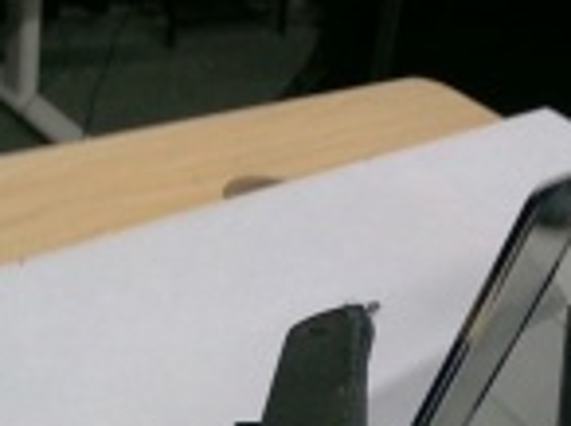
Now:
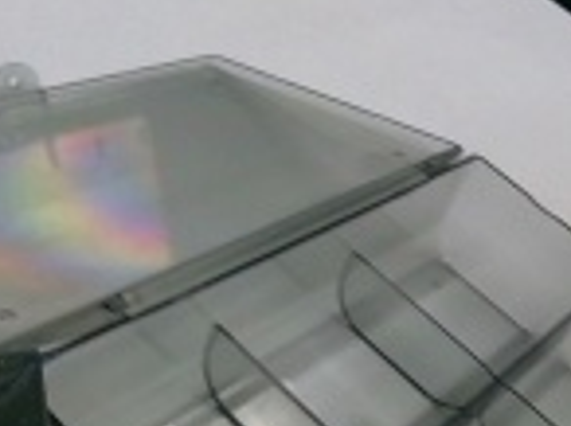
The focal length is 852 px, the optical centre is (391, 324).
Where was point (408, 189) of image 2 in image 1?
out of view
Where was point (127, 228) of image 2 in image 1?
out of view
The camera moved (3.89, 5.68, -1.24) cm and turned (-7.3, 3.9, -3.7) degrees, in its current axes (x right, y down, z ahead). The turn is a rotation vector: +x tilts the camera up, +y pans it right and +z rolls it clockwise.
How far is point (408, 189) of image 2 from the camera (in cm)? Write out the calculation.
Same point in image 1: out of view, so can't triangulate
Estimated depth ≈ 26.4 cm
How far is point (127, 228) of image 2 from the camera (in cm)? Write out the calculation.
Same point in image 1: out of view, so can't triangulate
Estimated depth ≈ 26.4 cm
